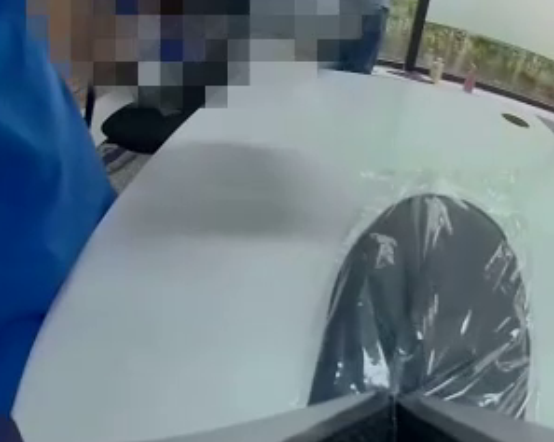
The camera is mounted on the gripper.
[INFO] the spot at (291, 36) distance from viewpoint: 0.16 m
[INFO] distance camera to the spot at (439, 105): 0.40 m
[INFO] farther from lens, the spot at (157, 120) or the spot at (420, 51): the spot at (420, 51)
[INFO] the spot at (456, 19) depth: 1.57 m
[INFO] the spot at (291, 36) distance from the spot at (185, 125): 0.24 m
